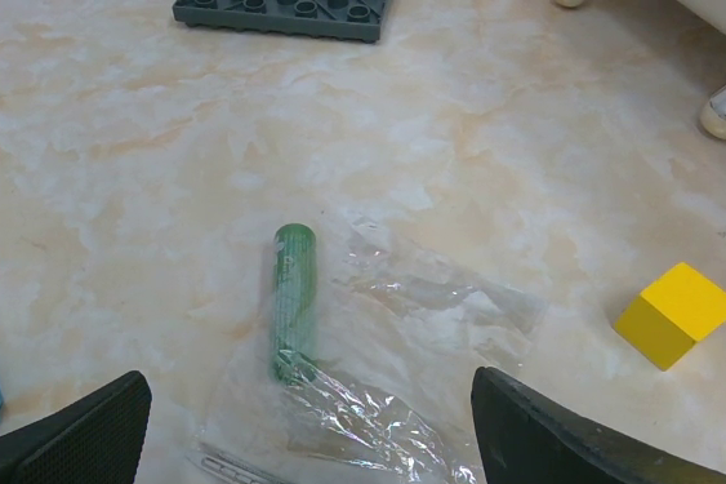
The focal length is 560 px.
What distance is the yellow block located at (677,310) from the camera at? That's 20 centimeters.
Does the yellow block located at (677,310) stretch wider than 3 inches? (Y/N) N
